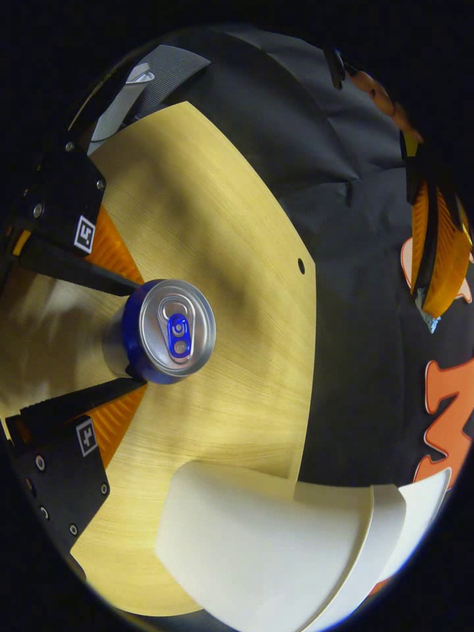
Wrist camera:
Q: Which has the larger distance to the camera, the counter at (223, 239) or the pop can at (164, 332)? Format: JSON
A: {"answer": "counter"}
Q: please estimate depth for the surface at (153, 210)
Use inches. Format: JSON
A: {"answer_in": 9.0}
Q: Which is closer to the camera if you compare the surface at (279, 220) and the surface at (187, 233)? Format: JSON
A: {"answer": "surface at (187, 233)"}
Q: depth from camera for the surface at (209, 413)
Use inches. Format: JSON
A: {"answer_in": 9.5}
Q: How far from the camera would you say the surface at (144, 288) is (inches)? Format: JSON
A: {"answer_in": 4.2}
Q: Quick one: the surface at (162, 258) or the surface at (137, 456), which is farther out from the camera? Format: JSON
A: {"answer": "surface at (162, 258)"}
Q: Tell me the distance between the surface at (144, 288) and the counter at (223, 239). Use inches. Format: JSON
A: {"answer_in": 9.8}
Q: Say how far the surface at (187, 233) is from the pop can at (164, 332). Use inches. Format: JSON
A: {"answer_in": 8.1}
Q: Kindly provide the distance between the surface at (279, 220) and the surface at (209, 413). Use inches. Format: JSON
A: {"answer_in": 19.8}
